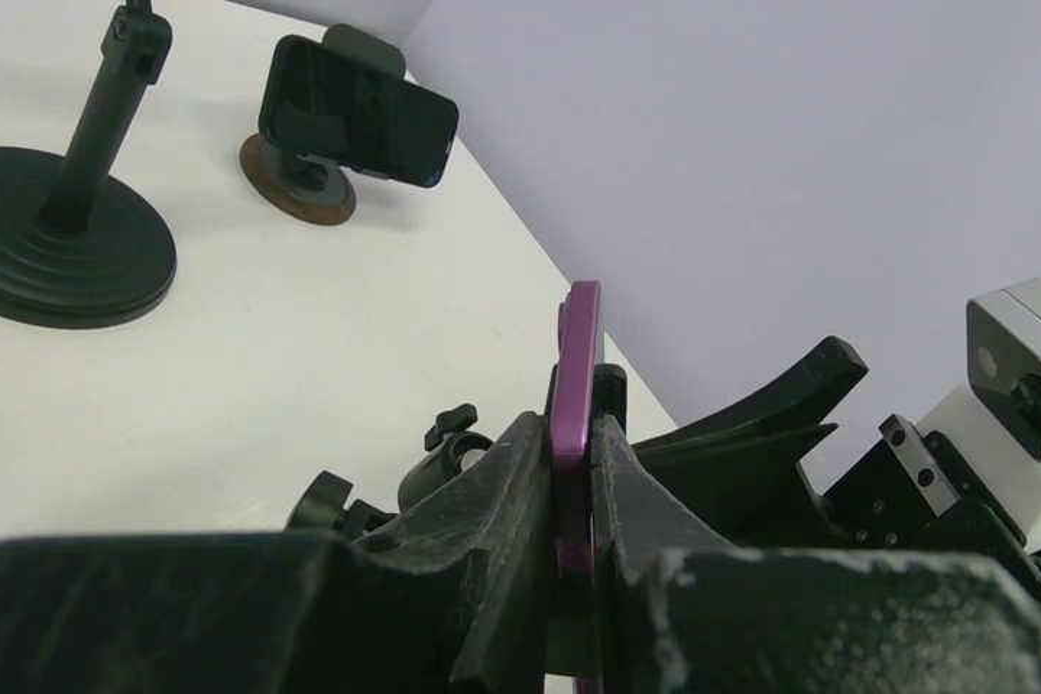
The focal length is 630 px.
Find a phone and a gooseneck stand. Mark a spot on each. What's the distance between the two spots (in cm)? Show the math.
Phone: at (350, 116), depth ~ 45.1 cm
Gooseneck stand: at (74, 260), depth ~ 32.5 cm
Gap in the image plane ~ 15.7 cm
Depth gap = 45.1 - 32.5 = 12.6 cm
Total distance = sqrt(gap in the image plane**2 + depth gap**2) = sqrt(15.7**2 + 12.6**2) = 20.1 cm
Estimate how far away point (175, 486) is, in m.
0.31
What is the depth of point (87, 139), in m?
0.29
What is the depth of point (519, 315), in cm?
63.6
